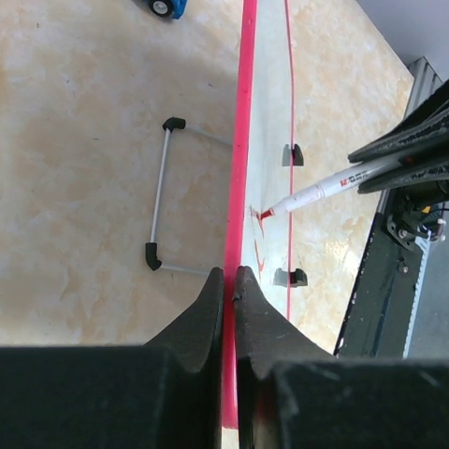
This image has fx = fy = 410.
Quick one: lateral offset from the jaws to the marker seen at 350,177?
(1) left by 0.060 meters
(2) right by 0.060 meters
2
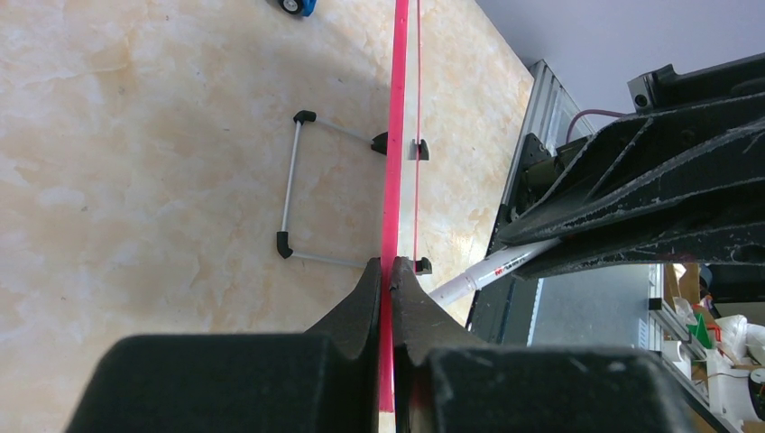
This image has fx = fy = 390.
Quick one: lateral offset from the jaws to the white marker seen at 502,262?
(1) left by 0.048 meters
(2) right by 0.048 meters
2
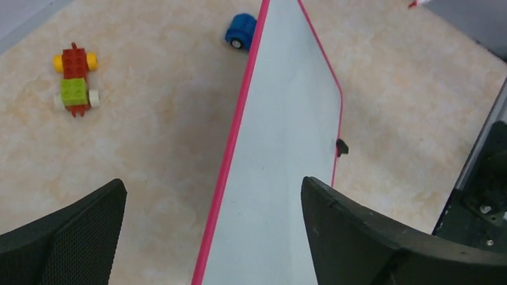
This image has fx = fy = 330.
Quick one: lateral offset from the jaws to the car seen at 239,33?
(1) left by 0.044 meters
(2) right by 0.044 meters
2
